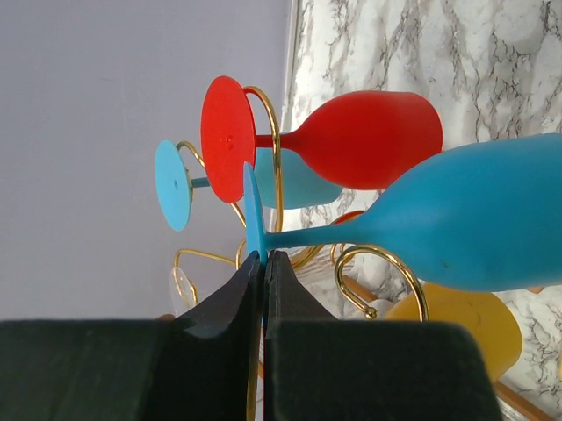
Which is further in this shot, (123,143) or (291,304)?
(123,143)

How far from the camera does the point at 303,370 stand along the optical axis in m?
0.031

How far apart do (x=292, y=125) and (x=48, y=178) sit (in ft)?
1.402

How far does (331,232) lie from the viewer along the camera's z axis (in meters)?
0.162

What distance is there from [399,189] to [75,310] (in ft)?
2.062

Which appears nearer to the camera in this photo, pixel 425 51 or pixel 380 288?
pixel 425 51

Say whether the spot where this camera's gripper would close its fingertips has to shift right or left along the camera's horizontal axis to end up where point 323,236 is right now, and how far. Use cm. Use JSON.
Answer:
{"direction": "right", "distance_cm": 2.5}

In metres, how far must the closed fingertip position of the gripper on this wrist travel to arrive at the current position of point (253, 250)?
0.007

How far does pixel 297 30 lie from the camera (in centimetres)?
63.8

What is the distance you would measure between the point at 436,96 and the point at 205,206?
451 mm

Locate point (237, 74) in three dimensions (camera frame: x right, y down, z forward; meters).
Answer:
(-0.087, -0.261, 0.635)

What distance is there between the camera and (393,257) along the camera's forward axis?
0.539 feet

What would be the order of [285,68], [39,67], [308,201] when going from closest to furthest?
[308,201] < [39,67] < [285,68]

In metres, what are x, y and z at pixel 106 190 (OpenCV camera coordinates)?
(-0.293, -0.040, 0.565)

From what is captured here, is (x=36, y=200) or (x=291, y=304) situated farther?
(x=36, y=200)

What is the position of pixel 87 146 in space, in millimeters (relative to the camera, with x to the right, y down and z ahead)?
(-304, -105, 527)

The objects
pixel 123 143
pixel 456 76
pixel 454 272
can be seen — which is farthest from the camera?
pixel 123 143

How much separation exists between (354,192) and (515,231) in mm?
438

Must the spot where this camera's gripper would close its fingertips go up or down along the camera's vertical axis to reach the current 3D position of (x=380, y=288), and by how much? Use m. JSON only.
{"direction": "down", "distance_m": 0.102}

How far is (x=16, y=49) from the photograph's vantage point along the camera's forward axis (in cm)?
44.1

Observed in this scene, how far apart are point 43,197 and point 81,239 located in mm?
89

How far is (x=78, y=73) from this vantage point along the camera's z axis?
49.0cm

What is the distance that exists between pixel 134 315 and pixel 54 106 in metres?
0.400

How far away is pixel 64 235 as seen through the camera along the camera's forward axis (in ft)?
1.798

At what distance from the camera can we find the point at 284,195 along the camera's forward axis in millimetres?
333

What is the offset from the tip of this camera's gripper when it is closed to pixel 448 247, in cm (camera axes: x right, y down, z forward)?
(8.0, -0.4, 0.3)

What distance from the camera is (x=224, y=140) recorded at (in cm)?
21.1
